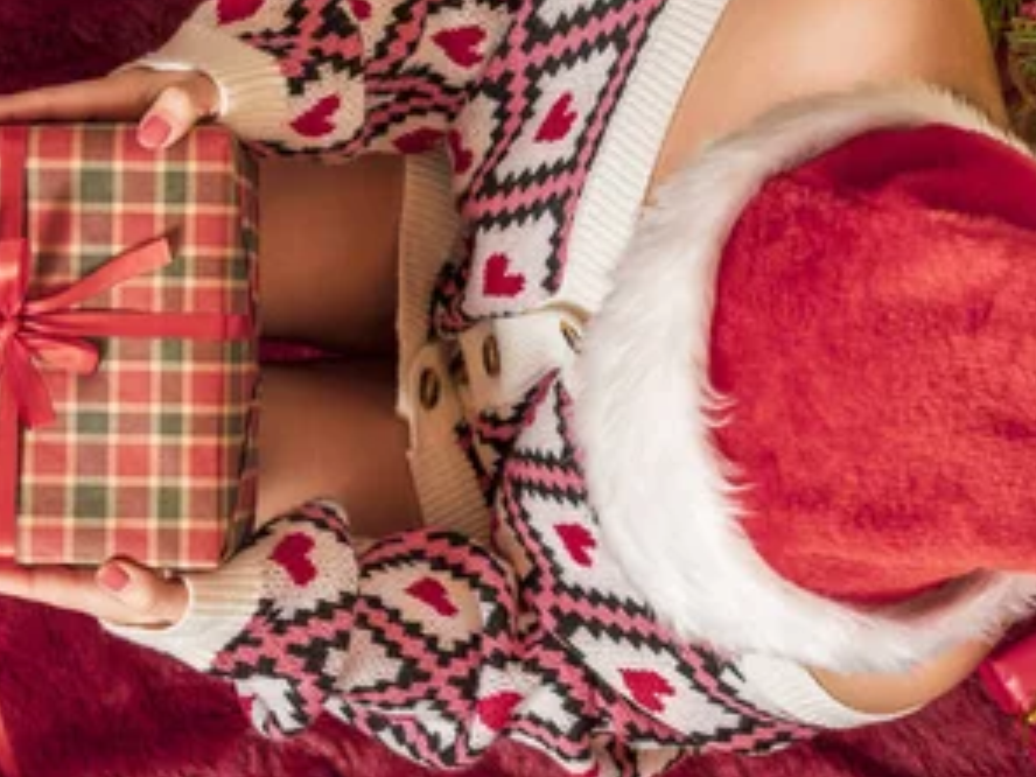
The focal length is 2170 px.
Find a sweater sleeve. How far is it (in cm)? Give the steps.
Location: (386, 645)
Edge pixels: (190, 582), (680, 750)
Apparent span = sqrt((680 - 190)**2 + (750 - 582)**2) = 518 px
Actual span ~ 32.1 cm
Depth = focal length * actual span / apparent span = 2170 * 32.1 / 518 = 134.5 cm
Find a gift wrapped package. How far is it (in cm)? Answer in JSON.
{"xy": [19, 344], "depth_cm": 122.7}
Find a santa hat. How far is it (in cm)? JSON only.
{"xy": [876, 390], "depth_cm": 93.1}
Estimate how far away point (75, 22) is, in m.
1.773
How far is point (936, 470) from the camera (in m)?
0.932
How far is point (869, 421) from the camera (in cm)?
93.5
